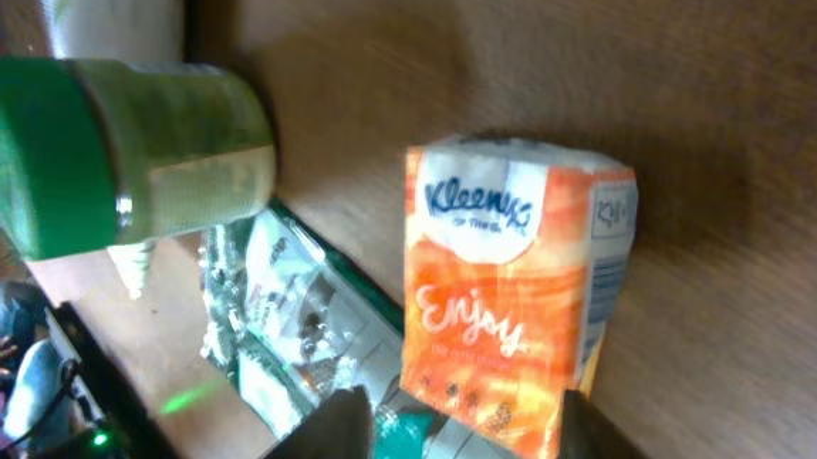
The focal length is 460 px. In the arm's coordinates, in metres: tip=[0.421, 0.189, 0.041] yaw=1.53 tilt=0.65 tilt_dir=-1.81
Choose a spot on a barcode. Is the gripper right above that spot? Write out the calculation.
Barcode: pixel (607, 265)
Going straight down, the gripper lands at: (502, 371)
Gap right in the image ≈ 0.018 m
Gap up in the image ≈ 0.027 m
Image right, in the arm's axes = (cos(yaw), sin(yaw)) = (cos(1.53), sin(1.53)) = (0.041, 0.999)
Image up, in the arm's axes = (-sin(yaw), cos(yaw)) = (-0.999, 0.041)
Move = gap right × image right + gap up × image up = 0.018 × (0.041, 0.999) + 0.027 × (-0.999, 0.041) = (-0.026, 0.019) m
New position = tip + move = (0.421, 0.189) + (-0.026, 0.019) = (0.395, 0.208) m
Distance to move = √((-0.026)² + 0.019²) = 0.032 m
Lined up (within 0.02 m)? 0.032 ≥ 0.02, so no
